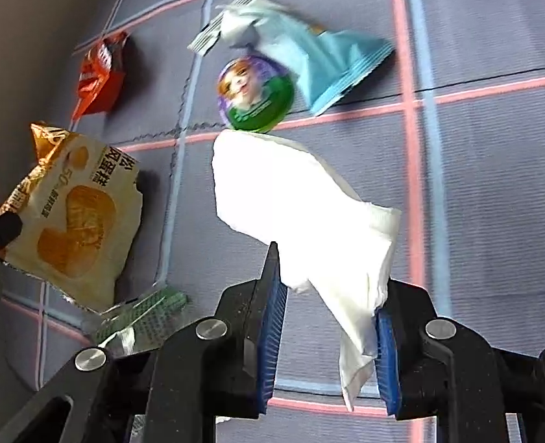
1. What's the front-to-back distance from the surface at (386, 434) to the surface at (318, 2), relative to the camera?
approx. 7.9 cm
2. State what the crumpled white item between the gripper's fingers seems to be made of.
It seems to be made of thin, soft tissue paper.
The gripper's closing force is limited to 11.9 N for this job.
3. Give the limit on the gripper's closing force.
11.9 N
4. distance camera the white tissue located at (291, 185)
approx. 11.2 cm
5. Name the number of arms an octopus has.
eight arms
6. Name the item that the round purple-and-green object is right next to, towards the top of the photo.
the light blue wrapper
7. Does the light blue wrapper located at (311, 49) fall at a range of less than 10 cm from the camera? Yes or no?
no
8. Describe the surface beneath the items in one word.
Fabric
